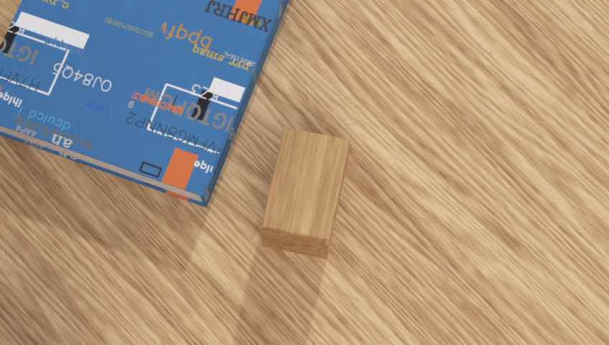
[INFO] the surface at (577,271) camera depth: 69.0 cm
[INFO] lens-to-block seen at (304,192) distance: 65.5 cm
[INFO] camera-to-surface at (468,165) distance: 70.9 cm
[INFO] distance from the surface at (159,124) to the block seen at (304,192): 10.0 cm
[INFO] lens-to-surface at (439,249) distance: 69.4 cm
